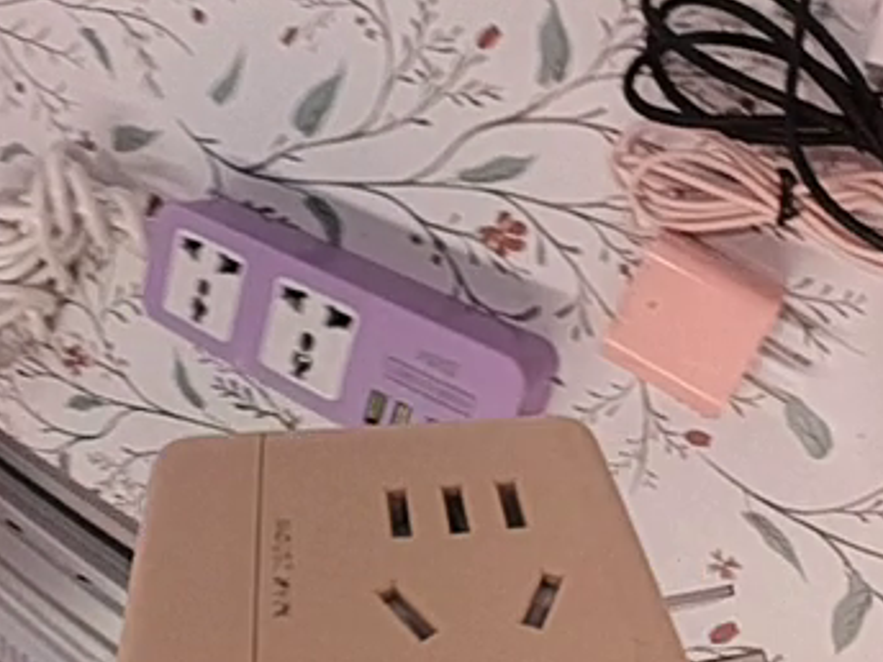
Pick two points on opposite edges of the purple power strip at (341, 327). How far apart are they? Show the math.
Actual span ≈ 5.4 cm
Opposite edges: (308, 406), (370, 263)
Span in pixels = √((370 - 308)² + (406 - 263)²) = 156 px
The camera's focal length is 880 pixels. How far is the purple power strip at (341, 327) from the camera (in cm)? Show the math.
Distance from the camera = focal length · actual span / span in pixels = 880 · 5.4 / 156 = 30.5 cm
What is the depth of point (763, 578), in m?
0.26
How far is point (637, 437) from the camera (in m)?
0.28
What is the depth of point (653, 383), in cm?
24.8
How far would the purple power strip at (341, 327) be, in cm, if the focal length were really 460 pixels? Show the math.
Distance from the camera = focal length · actual span / span in pixels = 460 · 5.4 / 156 = 15.9 cm
